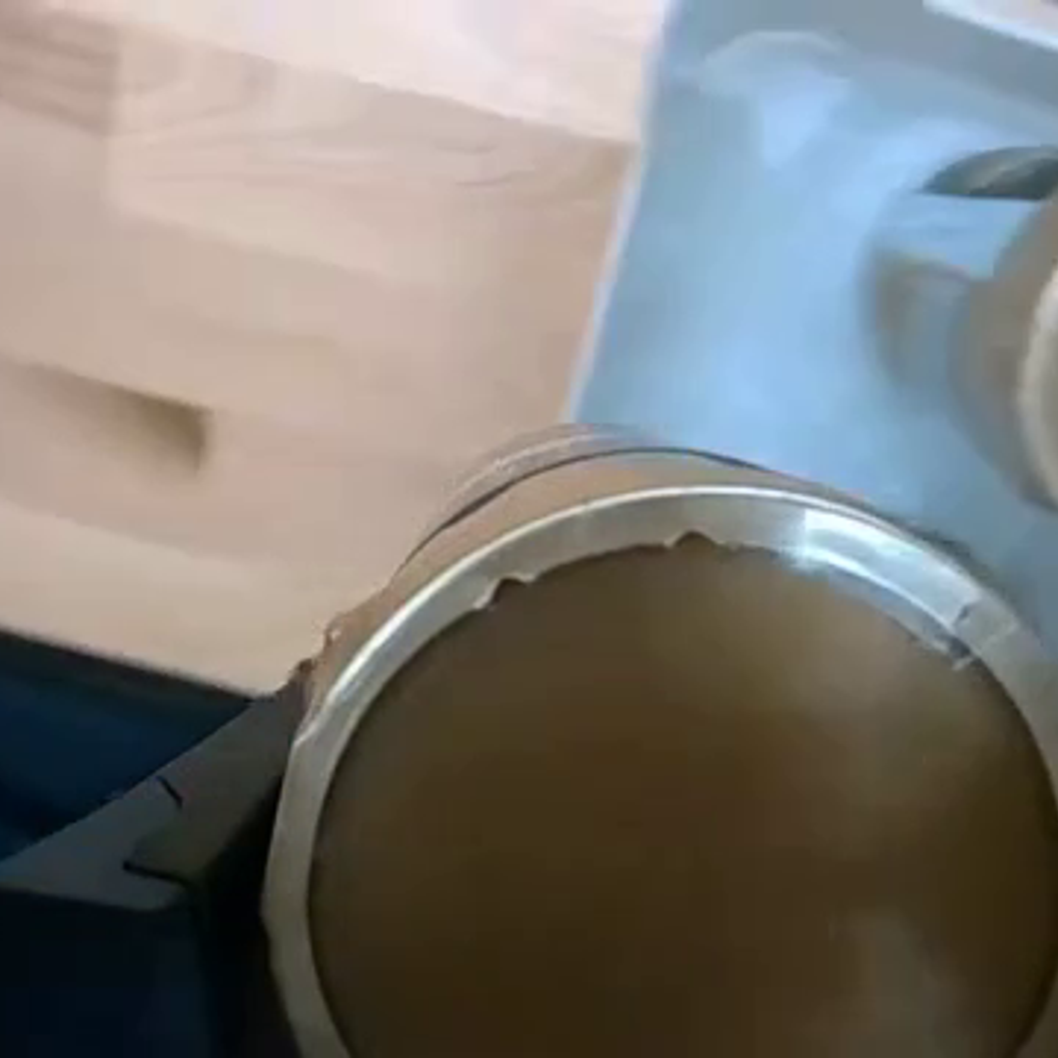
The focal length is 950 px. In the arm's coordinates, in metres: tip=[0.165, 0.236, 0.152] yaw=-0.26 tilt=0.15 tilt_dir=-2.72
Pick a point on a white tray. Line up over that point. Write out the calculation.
White tray: pixel (786, 204)
Going straight down, the gripper lands at: (645, 693)
Offset right in the image: about 0.027 m
Offset up in the image: about 0.034 m
Image right, in the arm's axes = (cos(yaw), sin(yaw)) = (cos(-0.26), sin(-0.26)) = (0.966, -0.257)
Image up, in the arm's axes = (-sin(yaw), cos(yaw)) = (0.257, 0.966)
Move = offset right * image right + offset up * image up = 0.027 * (0.966, -0.257) + 0.034 * (0.257, 0.966) = (0.035, 0.026) m
Target = tip + move = (0.165, 0.236) + (0.035, 0.026) = (0.200, 0.262) m
Length of the move = sqrt(0.035^2 + 0.026^2) = 0.044 m
Lined up to begin with (within 0.02 m)? 0.044 >= 0.02, so no
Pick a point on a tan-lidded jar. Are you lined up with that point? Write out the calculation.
Tan-lidded jar: pixel (680, 794)
Going straight down, the gripper lands at: (645, 693)
Offset right in the image: about 0.003 m
Offset up in the image: about 0.017 m, ignoring height (the point only appears below the landing spot because of the viewpoint)
Image right, in the arm's axes = (cos(yaw), sin(yaw)) = (cos(-0.26), sin(-0.26)) = (0.966, -0.257)
Image up, in the arm's axes = (-sin(yaw), cos(yaw)) = (0.257, 0.966)
Move = offset right * image right + offset up * image up = 0.003 * (0.966, -0.257) + 0.017 * (0.257, 0.966) = (0.007, 0.016) m
Target = tip + move = (0.165, 0.236) + (0.007, 0.016) = (0.172, 0.252) m
Length of the move = sqrt(0.007^2 + 0.016^2) = 0.017 m
Lined up (within 0.02 m)? 0.017 < 0.02, so yes
